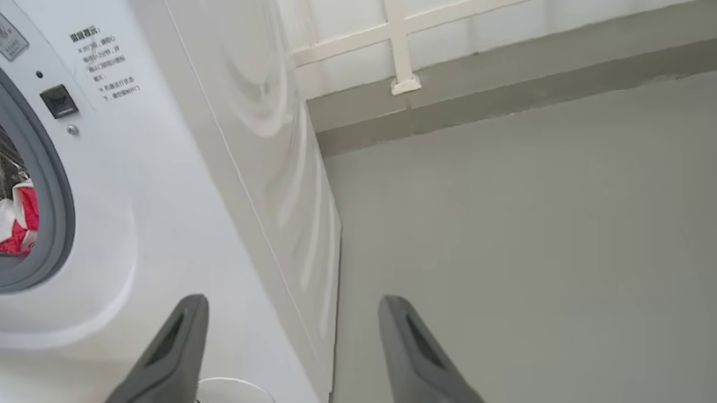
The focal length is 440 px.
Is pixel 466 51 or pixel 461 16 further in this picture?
pixel 466 51

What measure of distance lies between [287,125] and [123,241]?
11.04 inches

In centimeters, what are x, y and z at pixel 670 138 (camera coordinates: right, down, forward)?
(55.4, -11.1, 88.1)

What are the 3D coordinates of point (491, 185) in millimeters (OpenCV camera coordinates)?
(250, -27, 893)

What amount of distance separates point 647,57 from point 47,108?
113.6 cm

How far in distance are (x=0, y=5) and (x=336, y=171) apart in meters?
0.83

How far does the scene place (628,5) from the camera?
47.41 inches

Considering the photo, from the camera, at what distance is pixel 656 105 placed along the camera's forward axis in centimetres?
98.1

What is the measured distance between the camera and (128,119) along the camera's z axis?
29.3cm

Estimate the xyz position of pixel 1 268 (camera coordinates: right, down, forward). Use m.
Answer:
(-0.398, 0.073, 0.416)

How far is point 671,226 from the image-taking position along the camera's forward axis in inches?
27.92

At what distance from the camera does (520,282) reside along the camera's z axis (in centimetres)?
67.7

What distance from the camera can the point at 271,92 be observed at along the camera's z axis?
52.4 cm

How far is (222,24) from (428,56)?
0.94 metres

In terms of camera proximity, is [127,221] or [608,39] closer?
[127,221]

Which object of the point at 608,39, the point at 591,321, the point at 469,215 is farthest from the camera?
the point at 608,39

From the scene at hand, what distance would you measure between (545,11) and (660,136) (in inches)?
18.95

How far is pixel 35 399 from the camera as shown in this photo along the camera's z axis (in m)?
0.52

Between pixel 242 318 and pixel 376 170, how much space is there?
26.15 inches

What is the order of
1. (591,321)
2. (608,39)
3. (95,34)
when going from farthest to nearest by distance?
(608,39)
(591,321)
(95,34)

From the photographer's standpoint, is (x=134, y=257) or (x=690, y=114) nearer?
(x=134, y=257)

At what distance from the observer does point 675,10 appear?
46.12 inches

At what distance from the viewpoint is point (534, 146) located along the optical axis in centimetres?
96.3
